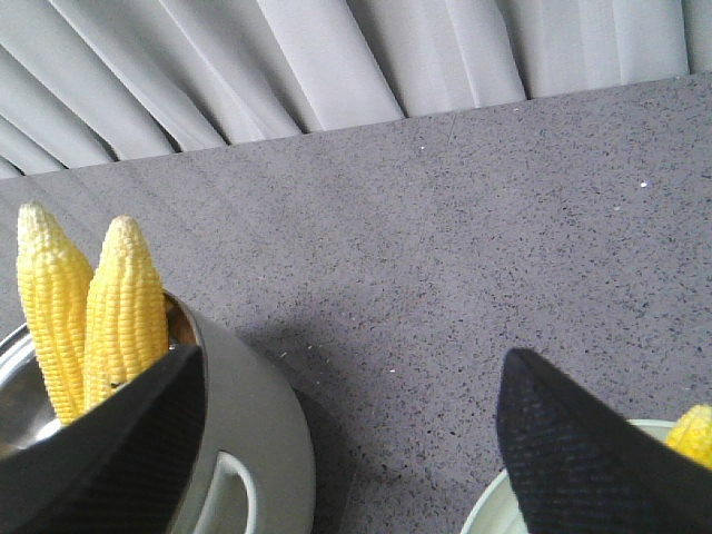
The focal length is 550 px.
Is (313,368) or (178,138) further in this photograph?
(178,138)

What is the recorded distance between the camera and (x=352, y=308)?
45.5cm

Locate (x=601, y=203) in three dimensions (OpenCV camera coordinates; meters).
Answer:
(0.183, -0.036, 0.414)

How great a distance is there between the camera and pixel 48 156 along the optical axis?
0.87 m

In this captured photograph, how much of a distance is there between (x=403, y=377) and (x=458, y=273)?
0.09 metres

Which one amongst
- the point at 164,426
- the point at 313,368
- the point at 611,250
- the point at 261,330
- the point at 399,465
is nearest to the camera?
the point at 164,426

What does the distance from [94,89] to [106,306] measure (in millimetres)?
489

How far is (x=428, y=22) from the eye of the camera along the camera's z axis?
49.6 centimetres

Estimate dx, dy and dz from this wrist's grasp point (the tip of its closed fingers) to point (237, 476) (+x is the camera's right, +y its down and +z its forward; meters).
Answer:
(-0.056, 0.076, 0.142)

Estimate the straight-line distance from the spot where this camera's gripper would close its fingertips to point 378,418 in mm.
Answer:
278

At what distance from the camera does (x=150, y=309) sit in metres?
0.31

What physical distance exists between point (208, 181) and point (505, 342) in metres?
0.44

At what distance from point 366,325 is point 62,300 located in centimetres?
21.4

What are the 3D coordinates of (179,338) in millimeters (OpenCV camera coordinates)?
(-101, 50, 317)

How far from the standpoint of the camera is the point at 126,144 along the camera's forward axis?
77.9 centimetres

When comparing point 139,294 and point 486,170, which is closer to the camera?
point 139,294

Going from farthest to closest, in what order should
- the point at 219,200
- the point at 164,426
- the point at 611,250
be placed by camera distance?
the point at 219,200
the point at 611,250
the point at 164,426

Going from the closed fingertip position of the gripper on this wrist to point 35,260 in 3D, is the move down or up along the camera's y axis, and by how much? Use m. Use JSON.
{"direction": "up", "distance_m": 0.025}

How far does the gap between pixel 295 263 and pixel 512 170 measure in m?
0.21

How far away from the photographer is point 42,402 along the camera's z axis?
15.49 inches

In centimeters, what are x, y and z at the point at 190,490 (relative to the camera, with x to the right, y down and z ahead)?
(-7.4, 10.6, 24.9)

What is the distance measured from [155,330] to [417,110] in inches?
14.47

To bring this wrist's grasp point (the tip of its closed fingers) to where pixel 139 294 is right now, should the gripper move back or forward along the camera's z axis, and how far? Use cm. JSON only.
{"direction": "forward", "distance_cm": 18.5}

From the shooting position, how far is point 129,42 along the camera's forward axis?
0.60m

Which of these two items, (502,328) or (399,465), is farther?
(502,328)

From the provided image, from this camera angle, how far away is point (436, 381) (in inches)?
15.06

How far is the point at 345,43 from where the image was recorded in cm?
51.5
